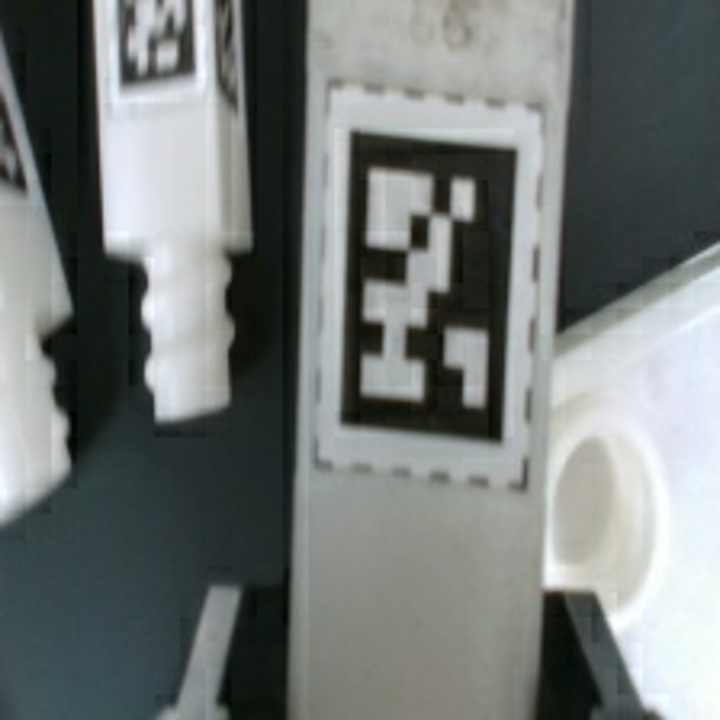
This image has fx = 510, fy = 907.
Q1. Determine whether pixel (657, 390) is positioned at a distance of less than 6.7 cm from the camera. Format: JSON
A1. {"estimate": false}

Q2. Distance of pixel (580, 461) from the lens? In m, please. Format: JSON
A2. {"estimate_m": 0.150}

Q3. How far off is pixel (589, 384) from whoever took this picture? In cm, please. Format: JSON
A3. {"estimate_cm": 12.1}

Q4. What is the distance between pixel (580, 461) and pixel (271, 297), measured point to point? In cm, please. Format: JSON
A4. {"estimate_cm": 9.6}

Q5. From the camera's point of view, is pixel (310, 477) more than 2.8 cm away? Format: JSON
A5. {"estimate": true}

